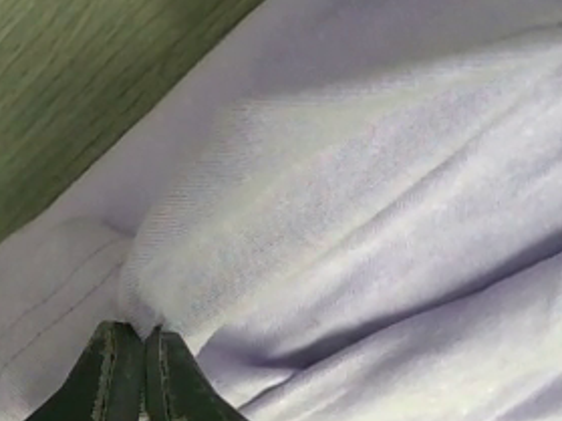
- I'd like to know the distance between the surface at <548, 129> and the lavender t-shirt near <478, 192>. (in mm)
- 24 millimeters
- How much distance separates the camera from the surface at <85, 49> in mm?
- 202 millimeters
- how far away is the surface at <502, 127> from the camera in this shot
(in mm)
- 214 millimeters
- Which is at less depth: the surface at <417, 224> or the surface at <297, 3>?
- the surface at <297, 3>
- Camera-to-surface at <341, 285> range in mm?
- 246 millimeters
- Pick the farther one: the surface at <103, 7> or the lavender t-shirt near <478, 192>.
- the lavender t-shirt near <478, 192>
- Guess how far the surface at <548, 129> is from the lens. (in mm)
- 216 millimeters
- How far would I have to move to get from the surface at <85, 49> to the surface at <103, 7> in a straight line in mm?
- 13 millimeters
